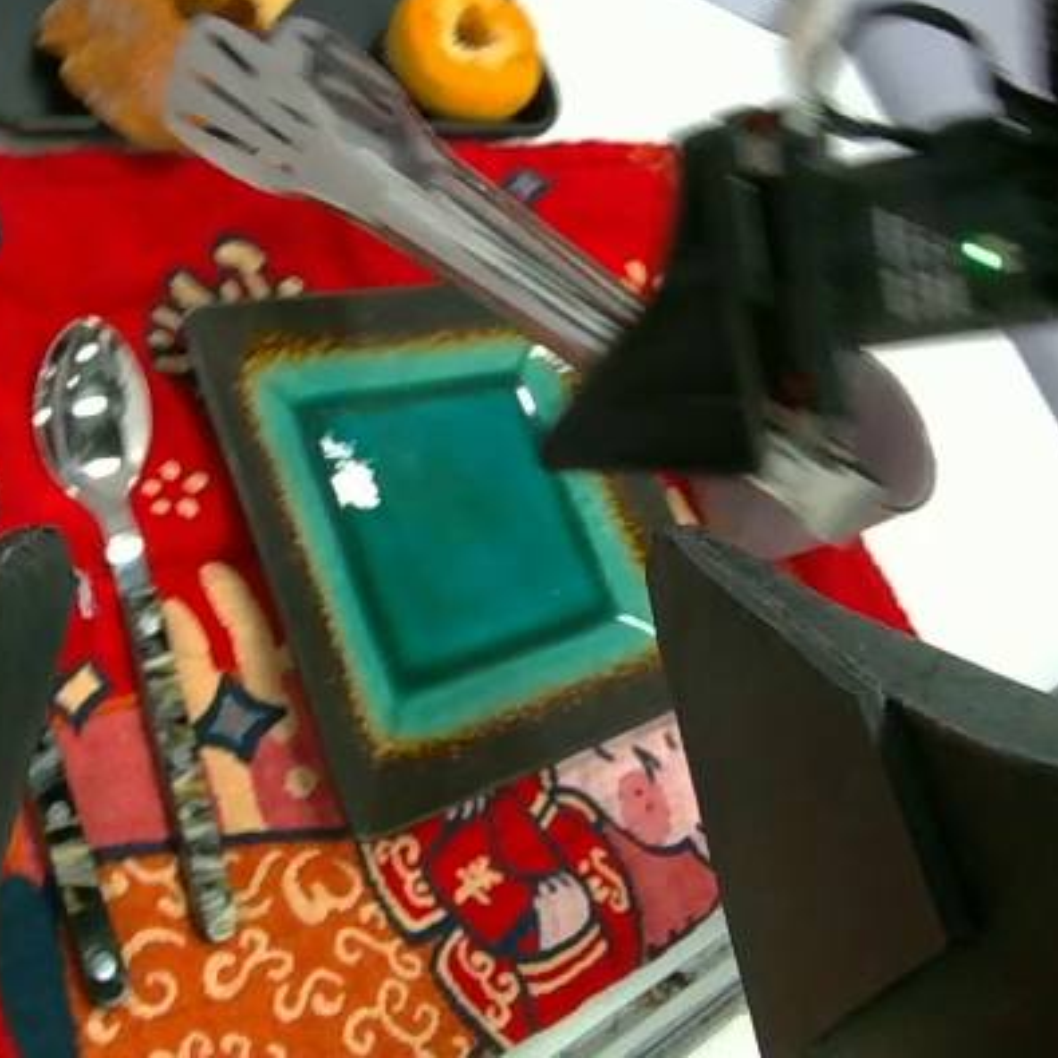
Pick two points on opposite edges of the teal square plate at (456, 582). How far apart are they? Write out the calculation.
Physical span: about 20.2 cm
Opposite edges: (381, 292), (540, 764)
Apparent span = sqrt((540 - 381)^2 + (764 - 292)^2) = 498 px
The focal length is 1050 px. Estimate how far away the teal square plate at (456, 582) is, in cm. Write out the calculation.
Distance = focal length * physical span / apparent span = 1050 * 20.2 / 498 = 42.6 cm
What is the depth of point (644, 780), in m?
0.436
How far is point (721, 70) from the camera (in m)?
0.733
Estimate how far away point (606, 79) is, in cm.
65.6
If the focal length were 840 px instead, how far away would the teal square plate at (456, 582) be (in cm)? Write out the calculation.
Distance = focal length * physical span / apparent span = 840 * 20.2 / 498 = 34.1 cm
